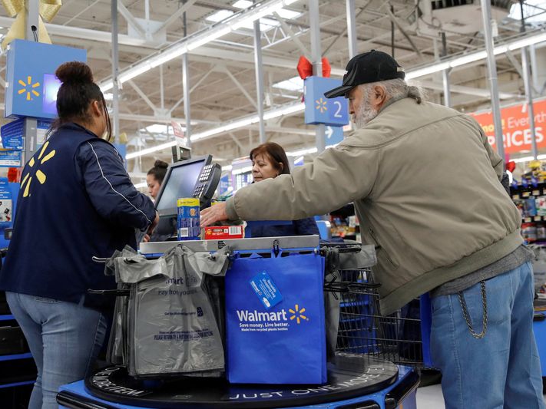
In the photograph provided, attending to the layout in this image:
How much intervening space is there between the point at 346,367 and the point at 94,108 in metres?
1.34

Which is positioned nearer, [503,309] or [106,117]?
[503,309]

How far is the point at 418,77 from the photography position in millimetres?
13862

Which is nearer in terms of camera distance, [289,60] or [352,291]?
[352,291]

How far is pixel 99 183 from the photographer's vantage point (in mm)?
2174

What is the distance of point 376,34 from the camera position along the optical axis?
15186 mm

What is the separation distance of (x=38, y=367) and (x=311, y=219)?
189 centimetres

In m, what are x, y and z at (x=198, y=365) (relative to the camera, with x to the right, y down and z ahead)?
(-0.22, 0.48, 1.84)

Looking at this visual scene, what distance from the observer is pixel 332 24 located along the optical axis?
1438 cm

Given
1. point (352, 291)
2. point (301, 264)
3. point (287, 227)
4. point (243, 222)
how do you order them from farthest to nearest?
point (287, 227), point (243, 222), point (352, 291), point (301, 264)

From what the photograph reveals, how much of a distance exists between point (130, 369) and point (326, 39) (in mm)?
14360

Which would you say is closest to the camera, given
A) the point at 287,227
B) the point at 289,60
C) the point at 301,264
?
the point at 301,264

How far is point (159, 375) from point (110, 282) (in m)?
0.52

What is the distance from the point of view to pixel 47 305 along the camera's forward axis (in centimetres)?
215

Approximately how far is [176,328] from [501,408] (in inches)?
40.6

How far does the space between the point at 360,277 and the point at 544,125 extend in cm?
1224

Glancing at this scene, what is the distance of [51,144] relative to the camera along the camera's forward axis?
7.57 ft

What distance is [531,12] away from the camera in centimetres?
1437

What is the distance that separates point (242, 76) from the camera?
1804cm

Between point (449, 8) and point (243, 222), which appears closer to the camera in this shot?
point (243, 222)

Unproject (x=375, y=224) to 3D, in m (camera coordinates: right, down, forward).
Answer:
(0.34, 0.07, 2.09)

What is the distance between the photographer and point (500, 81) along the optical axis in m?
19.2

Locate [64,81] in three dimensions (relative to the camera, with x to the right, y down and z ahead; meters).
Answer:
(-0.79, -0.47, 2.36)
